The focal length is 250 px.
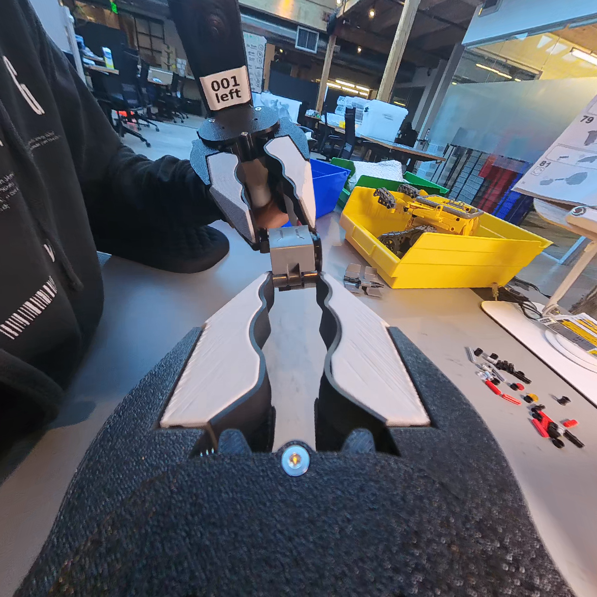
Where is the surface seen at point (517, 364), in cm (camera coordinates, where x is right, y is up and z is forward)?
(27.4, -8.3, 31.2)

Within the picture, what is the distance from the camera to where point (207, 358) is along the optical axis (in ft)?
0.262

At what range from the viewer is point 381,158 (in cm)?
373.2

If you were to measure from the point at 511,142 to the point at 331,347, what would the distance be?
5506 mm

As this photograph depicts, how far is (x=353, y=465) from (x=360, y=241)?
16.97 inches

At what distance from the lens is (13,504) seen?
0.447ft

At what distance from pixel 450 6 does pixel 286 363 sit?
7.134 metres

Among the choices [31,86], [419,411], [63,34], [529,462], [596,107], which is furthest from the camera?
[63,34]

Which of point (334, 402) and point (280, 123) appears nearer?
point (334, 402)

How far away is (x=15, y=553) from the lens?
0.405 ft

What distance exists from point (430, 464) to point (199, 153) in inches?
9.72

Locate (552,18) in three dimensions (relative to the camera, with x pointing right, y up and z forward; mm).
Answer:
(3278, 3620, 3238)

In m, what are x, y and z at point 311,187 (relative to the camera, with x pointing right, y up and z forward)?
(0.009, 0.080, 0.182)

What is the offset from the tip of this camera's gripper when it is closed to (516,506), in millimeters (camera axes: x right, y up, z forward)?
(42, -55, -104)

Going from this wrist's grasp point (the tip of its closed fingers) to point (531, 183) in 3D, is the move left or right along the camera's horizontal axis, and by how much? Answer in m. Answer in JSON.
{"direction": "right", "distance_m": 0.340}

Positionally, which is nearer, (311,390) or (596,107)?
(311,390)

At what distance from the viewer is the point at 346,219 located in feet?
1.606

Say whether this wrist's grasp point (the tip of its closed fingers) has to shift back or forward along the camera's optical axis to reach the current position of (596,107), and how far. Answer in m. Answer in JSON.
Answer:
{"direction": "forward", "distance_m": 0.173}

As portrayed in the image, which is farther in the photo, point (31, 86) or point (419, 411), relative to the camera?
point (31, 86)

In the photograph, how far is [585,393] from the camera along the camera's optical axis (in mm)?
289

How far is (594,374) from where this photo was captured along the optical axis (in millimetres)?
320

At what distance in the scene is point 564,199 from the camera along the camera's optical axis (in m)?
0.325

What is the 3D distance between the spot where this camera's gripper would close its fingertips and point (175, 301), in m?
0.194

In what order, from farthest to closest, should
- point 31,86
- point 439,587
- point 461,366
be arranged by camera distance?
1. point 461,366
2. point 31,86
3. point 439,587

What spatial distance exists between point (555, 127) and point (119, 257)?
205.65 inches

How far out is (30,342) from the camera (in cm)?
15.3

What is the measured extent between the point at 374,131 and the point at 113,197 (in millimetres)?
4341
